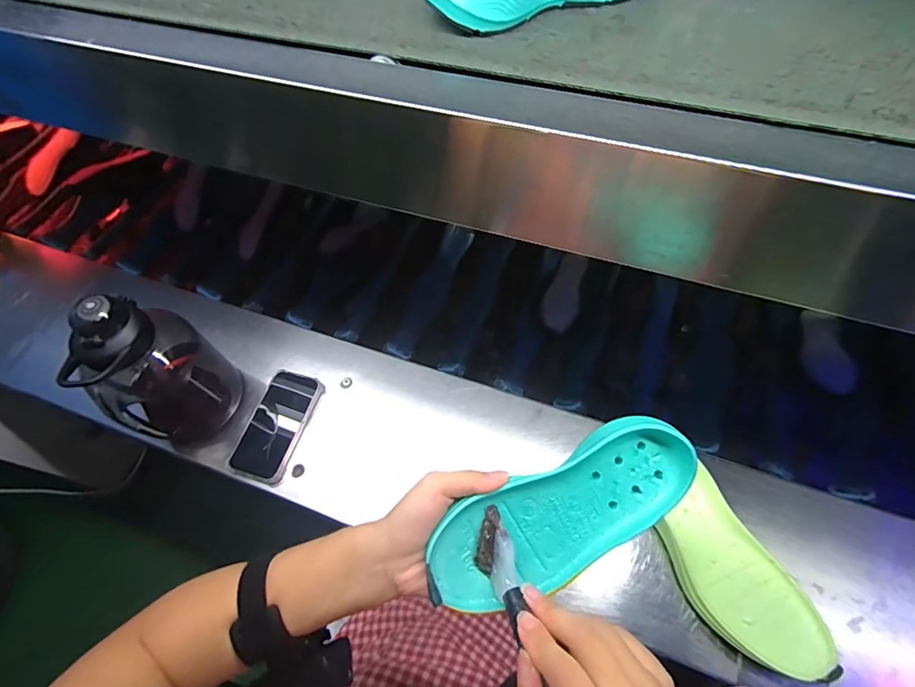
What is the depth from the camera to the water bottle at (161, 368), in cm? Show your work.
Edges: (67, 343), (240, 400)
Physical span across the line of sight ≈ 22.5 cm
Span in pixels = √((240 − 67)² + (400 − 343)²) = 182 px
Focal length ≈ 440 px
Distance from the camera = focal length × physical span ÷ span in pixels = 440 × 22.5 ÷ 182 = 54.4 cm
